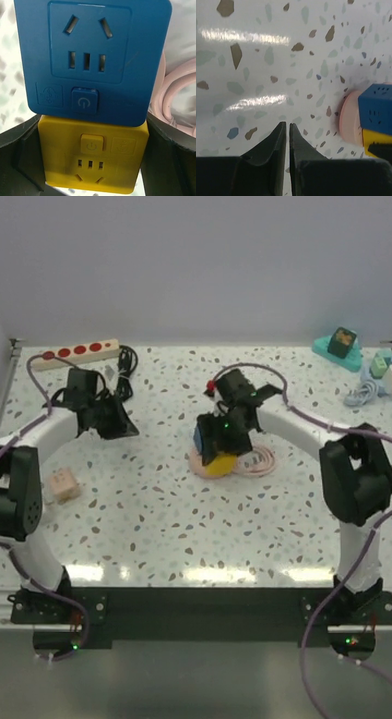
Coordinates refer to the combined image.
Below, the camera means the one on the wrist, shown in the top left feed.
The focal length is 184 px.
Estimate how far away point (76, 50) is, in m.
0.07
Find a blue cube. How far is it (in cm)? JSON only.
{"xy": [90, 52], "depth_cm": 7.1}
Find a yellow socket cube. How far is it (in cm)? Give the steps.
Pixel: (92, 156)
Edges: (42, 152), (142, 158)
Apparent size = √((142 - 42)² + (158 - 152)²) = 100 px
Real size ≈ 5.6 cm
Depth = focal length × real size / apparent size = 184 × 5.6 / 100 = 10.3 cm
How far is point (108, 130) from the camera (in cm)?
9.0
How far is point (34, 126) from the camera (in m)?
0.10
